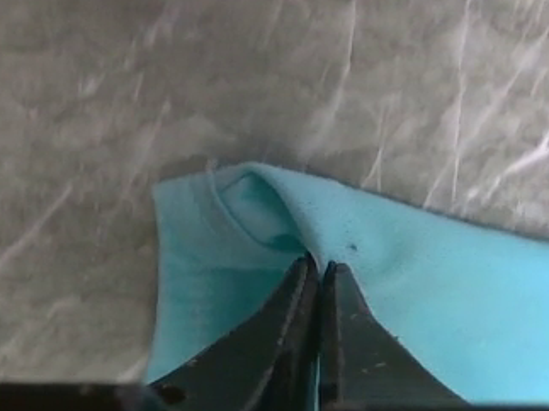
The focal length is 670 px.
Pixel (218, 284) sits 17.1 cm from the camera.
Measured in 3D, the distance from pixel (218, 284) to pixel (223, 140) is 3.7 cm.
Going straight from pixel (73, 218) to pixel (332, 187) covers 6.2 cm.
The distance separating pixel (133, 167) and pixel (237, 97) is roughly 2.9 cm.
